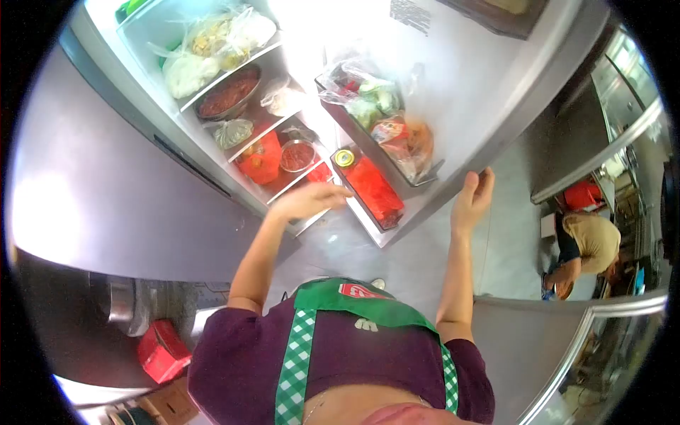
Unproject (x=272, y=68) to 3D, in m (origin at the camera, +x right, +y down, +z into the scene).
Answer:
(-0.278, -0.540, 0.663)

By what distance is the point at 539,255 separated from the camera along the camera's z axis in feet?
4.612

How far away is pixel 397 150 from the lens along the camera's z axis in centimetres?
34.3

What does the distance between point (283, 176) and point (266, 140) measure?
17.9 centimetres

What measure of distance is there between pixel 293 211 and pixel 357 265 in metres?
1.086

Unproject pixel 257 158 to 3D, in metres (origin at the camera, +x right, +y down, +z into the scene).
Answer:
(-0.342, -0.201, 0.782)

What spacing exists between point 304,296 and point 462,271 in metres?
0.278

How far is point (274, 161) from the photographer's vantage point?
82.6cm

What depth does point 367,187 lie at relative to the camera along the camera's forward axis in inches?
28.84

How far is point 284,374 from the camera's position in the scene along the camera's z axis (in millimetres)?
151

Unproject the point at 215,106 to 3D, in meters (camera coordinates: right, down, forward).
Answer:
(-0.455, -0.365, 0.595)

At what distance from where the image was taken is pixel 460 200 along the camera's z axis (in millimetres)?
306

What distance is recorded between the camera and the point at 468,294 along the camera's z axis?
353mm

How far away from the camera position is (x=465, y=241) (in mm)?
337

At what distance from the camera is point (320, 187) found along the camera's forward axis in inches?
15.34
